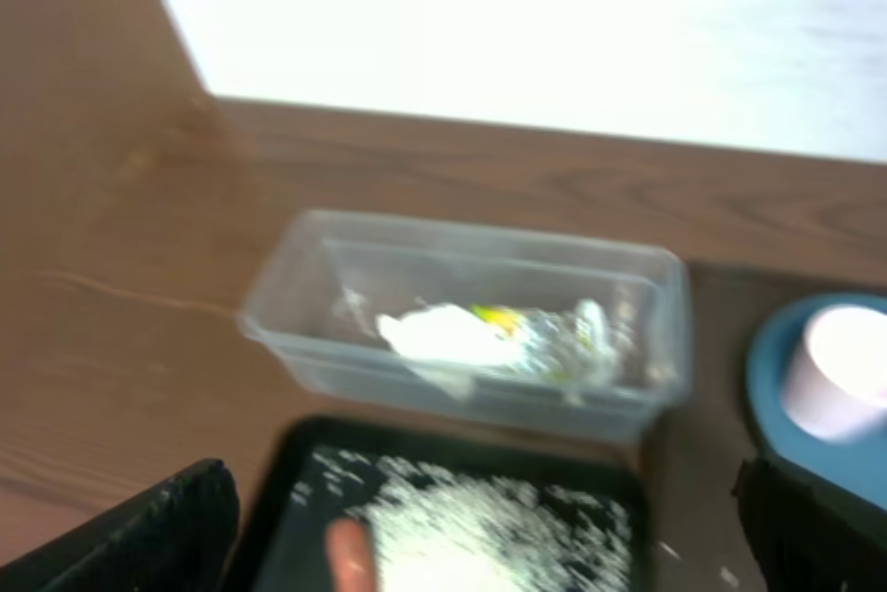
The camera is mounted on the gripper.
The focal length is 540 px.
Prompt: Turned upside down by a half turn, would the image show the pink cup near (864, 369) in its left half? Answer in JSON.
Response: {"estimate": "yes"}

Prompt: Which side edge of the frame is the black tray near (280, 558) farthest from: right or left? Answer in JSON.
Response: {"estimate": "right"}

